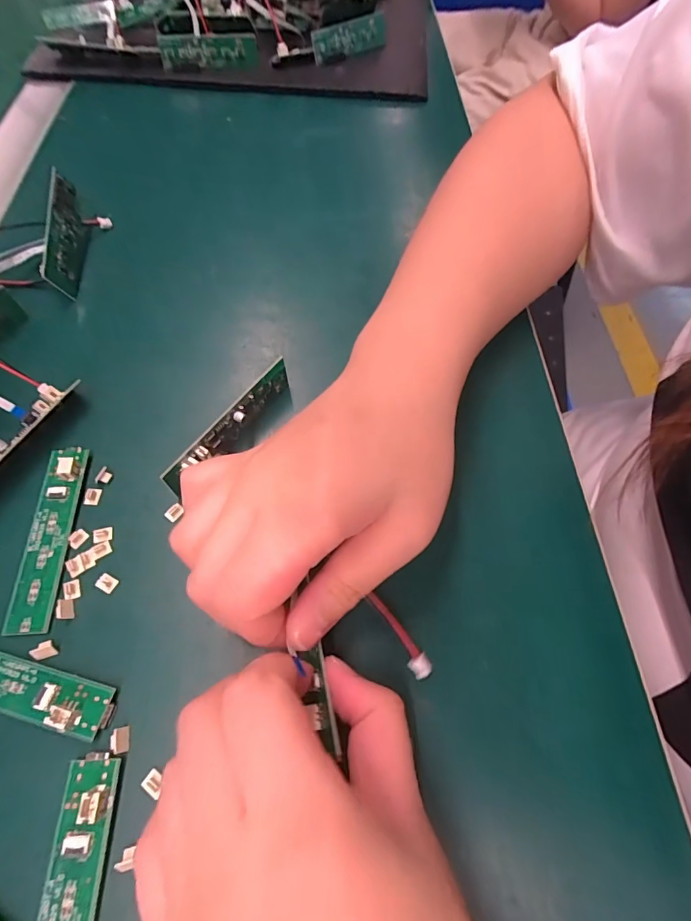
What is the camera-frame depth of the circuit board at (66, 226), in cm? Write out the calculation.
Edges: (52, 167), (74, 300)
Real span across the line of sight ≈ 8.3 cm
Span in the image = √((74 - 52)² + (300 - 167)²) = 135 px
Focal length ≈ 430 px
Depth = focal length · real span / span in the image = 430 · 8.3 / 135 = 26.4 cm
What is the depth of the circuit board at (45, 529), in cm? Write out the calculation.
Edges: (71, 448), (24, 636)
Real span across the line of sight ≈ 8.5 cm
Span in the image = √((71 - 24)² + (636 - 448)²) = 194 px
Depth = focal length · real span / span in the image = 430 · 8.5 / 194 = 18.8 cm
